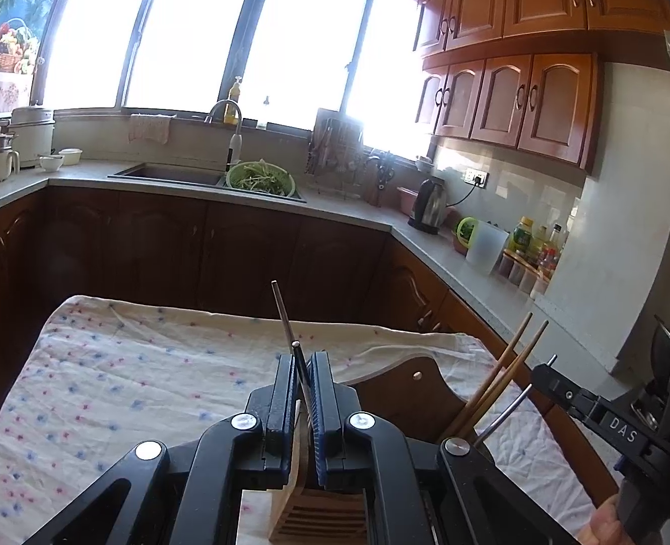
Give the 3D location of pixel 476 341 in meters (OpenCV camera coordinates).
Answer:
(0.308, 0.144, 0.609)

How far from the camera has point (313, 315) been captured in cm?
135.6

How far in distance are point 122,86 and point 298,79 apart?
1059 mm

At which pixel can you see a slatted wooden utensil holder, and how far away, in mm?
(320, 517), 168 mm

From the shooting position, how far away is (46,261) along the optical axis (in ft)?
2.876

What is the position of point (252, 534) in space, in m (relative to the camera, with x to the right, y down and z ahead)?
(-0.064, 0.228, 0.193)

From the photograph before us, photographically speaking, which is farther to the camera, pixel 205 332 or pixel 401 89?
pixel 401 89

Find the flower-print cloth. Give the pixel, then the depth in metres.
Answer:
(113, 381), 0.285 metres

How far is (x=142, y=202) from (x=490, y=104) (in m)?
1.446

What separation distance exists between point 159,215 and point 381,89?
1.491m

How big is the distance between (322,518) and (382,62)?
2.099 metres

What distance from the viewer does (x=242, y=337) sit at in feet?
1.405

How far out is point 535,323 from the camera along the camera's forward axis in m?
0.711

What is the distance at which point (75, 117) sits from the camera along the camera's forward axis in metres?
1.117

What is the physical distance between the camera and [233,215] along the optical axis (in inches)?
42.51

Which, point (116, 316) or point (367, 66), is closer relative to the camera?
point (116, 316)

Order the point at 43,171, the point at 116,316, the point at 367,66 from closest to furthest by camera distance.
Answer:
the point at 116,316, the point at 43,171, the point at 367,66

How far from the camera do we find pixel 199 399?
1.034 feet

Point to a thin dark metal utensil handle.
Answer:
[287, 325]

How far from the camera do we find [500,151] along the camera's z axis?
1168mm
